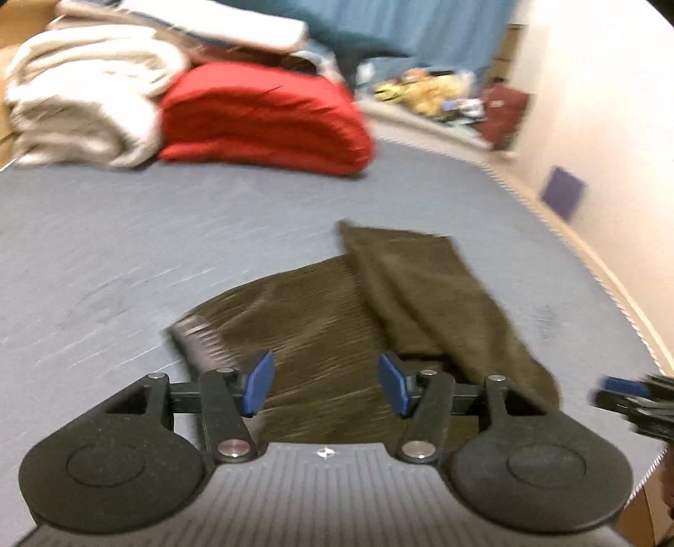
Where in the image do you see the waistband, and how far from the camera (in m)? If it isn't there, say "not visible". 201,340, 0.323 meters
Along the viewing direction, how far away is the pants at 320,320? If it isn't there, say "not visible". Approx. 0.392 meters.
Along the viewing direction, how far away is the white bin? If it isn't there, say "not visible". not visible
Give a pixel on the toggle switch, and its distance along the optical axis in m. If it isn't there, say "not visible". not visible
